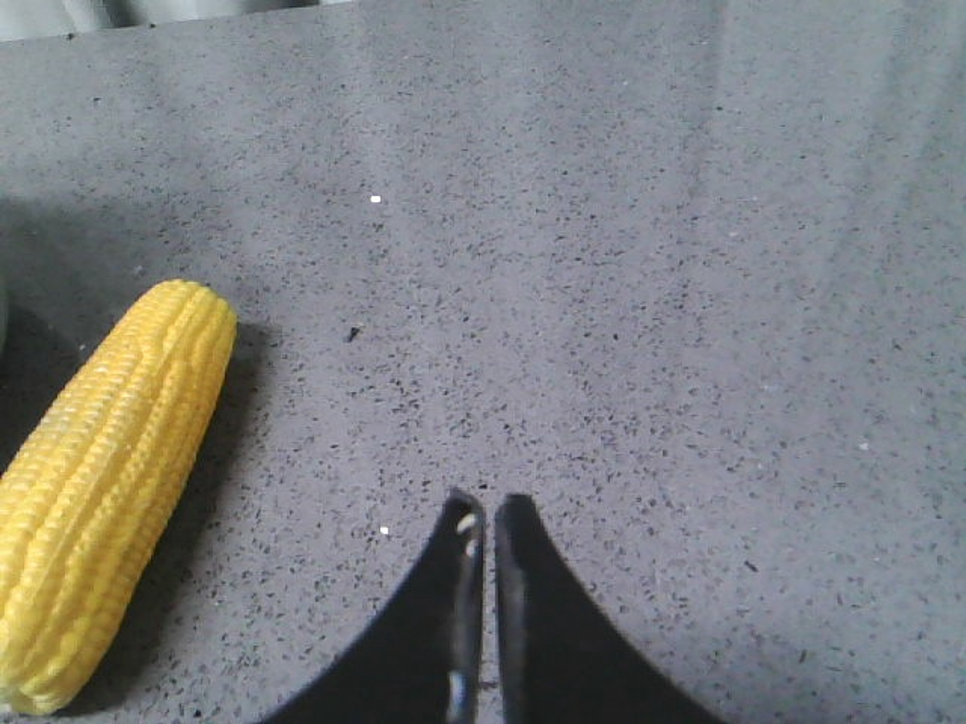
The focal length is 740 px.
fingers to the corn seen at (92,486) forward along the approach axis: 3.8 in.
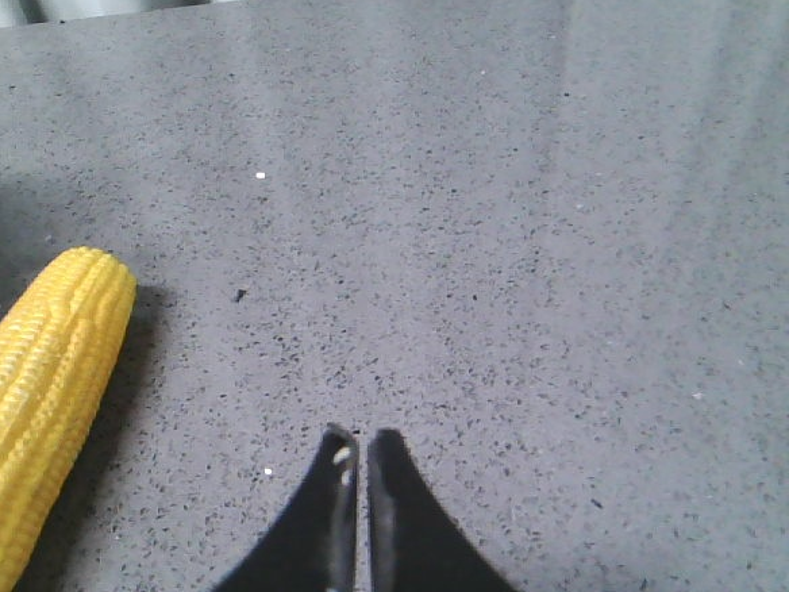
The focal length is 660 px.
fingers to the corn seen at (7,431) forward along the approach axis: 3.8 in.
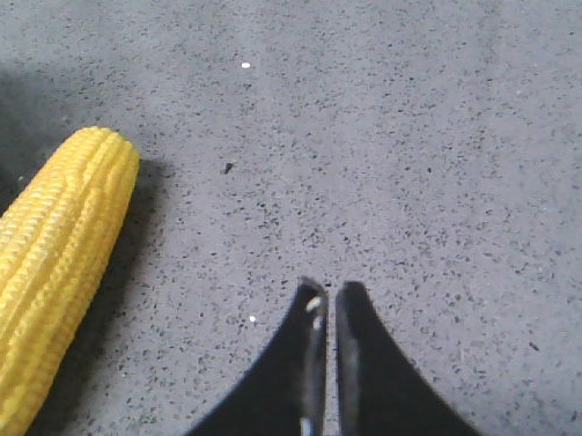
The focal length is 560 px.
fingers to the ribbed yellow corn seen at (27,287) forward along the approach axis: 3.8 in.
